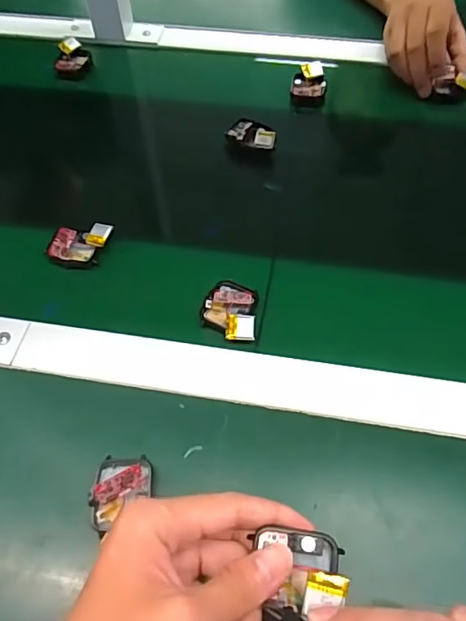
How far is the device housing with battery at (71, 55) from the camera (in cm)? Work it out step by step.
Opposite edges: (73, 37), (73, 79)
Actual span ≈ 5.0 cm
Span in the image = 79 - 37 = 42 px
Focal length ≈ 490 px
Distance from the camera = focal length * actual span / span in the image = 490 * 5.0 / 42 = 58.3 cm
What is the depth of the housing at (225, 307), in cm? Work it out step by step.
Opposite edges: (228, 280), (228, 341)
Actual span ≈ 4.8 cm
Span in the image = 341 - 280 = 61 px
Distance from the camera = focal length * actual span / span in the image = 490 * 4.8 / 61 = 38.6 cm
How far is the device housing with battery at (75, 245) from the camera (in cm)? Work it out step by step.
Opposite edges: (46, 255), (114, 226)
Actual span ≈ 6.4 cm
Span in the image = sqrt((114 - 46)^2 + (255 - 226)^2) = 74 px
Distance from the camera = focal length * actual span / span in the image = 490 * 6.4 / 74 = 42.4 cm
